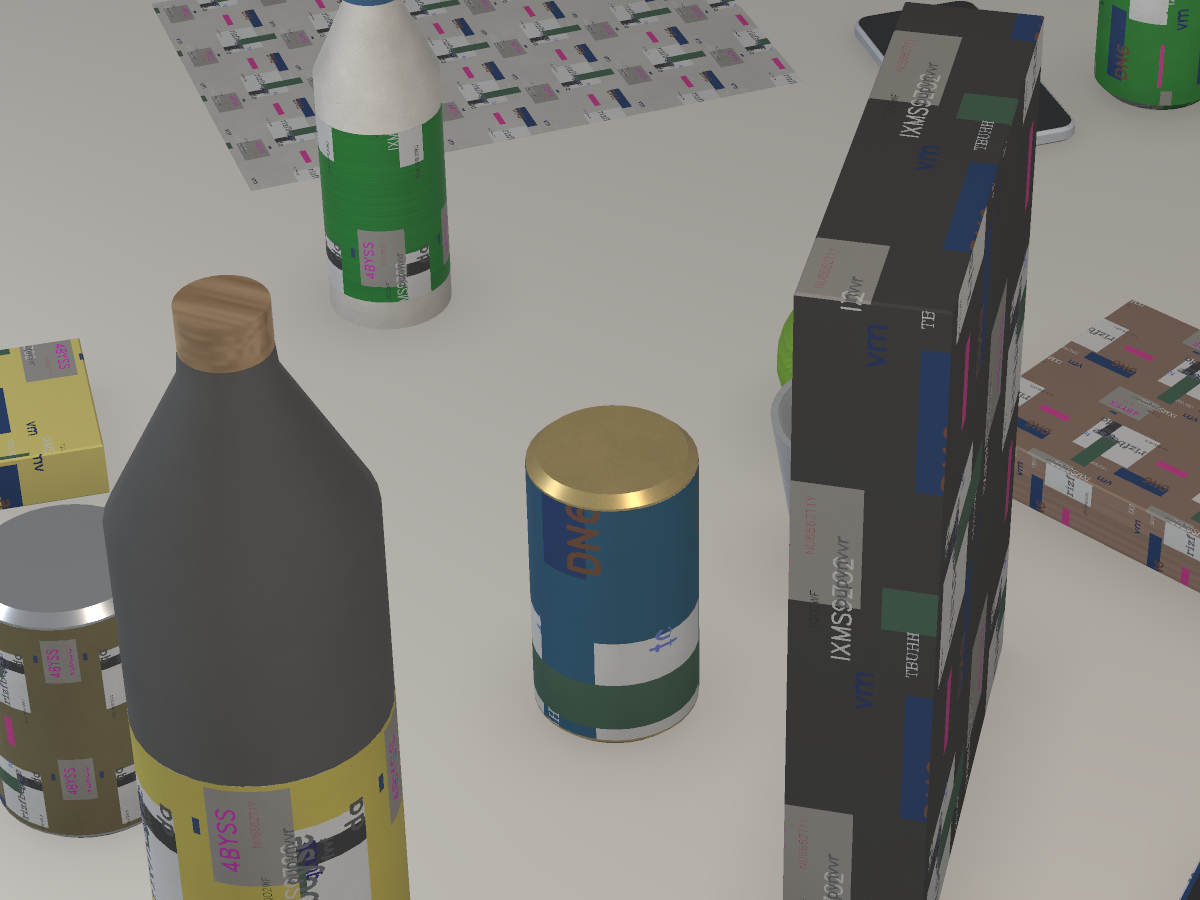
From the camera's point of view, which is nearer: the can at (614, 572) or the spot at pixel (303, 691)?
the spot at pixel (303, 691)
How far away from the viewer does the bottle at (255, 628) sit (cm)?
about 102.6 cm
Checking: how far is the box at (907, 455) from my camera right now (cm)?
about 106.9 cm
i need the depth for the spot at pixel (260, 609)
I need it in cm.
about 102.2 cm
